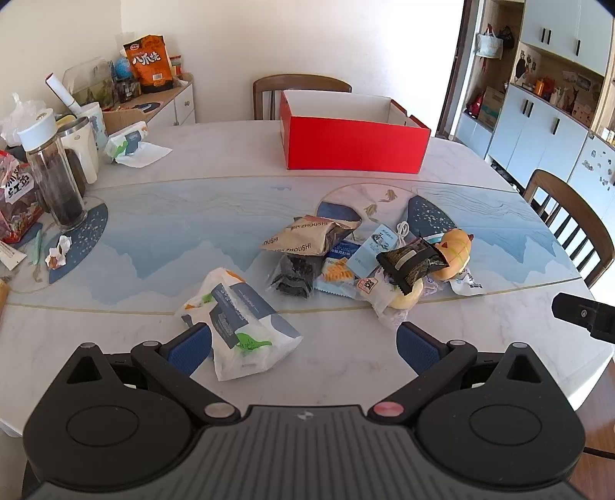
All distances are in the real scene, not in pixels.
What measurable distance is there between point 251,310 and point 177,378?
0.19 metres

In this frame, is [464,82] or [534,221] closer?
[534,221]

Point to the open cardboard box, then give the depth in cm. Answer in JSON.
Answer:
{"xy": [354, 144], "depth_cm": 50.1}

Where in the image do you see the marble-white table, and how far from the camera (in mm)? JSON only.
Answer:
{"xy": [154, 169], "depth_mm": 516}

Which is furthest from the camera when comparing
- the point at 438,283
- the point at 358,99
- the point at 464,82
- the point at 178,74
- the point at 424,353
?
the point at 464,82

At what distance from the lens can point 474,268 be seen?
1.247 feet

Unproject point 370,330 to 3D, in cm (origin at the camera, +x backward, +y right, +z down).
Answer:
(-30.0, 7.2, 8.1)

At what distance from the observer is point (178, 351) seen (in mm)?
102

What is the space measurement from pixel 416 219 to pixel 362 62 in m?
1.09

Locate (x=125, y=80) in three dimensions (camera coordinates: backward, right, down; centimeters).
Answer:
(-81.3, -70.2, -69.0)

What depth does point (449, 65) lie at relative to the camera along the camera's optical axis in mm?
1109

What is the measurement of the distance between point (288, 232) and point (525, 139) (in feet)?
8.45

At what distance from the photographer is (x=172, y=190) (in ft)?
1.52

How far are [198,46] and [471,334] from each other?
1.42 meters

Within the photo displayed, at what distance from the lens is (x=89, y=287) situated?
1.001 feet

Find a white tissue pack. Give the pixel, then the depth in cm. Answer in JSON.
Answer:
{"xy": [240, 319], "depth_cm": 24.8}

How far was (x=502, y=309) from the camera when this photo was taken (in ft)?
1.07

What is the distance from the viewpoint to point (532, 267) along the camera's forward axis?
39.1 cm

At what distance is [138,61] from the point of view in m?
0.81

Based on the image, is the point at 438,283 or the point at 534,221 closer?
the point at 438,283
